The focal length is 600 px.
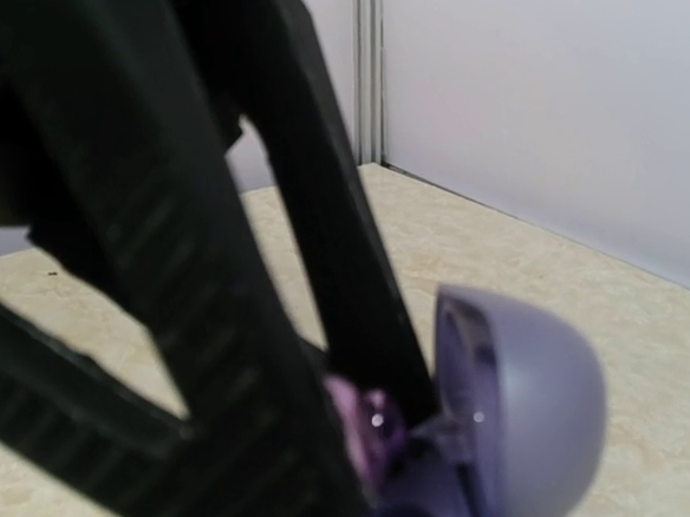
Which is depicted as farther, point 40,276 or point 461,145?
point 461,145

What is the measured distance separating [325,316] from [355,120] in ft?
2.80

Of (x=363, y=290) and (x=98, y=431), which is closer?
(x=98, y=431)

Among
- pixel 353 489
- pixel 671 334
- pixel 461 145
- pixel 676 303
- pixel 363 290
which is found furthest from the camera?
pixel 461 145

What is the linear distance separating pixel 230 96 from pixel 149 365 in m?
0.39

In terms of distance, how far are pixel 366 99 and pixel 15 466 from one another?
707mm

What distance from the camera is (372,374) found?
0.09m

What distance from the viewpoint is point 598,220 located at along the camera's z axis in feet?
2.09

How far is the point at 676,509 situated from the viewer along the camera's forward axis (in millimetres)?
301

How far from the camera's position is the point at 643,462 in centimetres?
33.7

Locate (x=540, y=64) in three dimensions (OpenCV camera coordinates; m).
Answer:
(0.221, -0.219, 0.644)

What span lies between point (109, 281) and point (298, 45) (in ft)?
0.17

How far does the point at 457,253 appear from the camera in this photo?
60.5 centimetres

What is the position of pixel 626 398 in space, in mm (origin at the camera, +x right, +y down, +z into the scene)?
(196, 98, 391)

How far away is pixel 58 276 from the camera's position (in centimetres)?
57.8

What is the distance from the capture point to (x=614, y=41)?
1.833ft

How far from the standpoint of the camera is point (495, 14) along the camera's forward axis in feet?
2.21

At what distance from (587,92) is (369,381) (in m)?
0.61

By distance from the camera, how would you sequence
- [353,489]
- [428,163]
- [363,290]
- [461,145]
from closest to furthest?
1. [353,489]
2. [363,290]
3. [461,145]
4. [428,163]

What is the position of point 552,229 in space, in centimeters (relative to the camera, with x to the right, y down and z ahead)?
(24.7, -3.4, 69.5)

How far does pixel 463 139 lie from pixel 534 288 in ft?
1.01

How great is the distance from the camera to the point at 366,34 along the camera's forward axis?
851 millimetres

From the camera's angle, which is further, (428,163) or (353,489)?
(428,163)
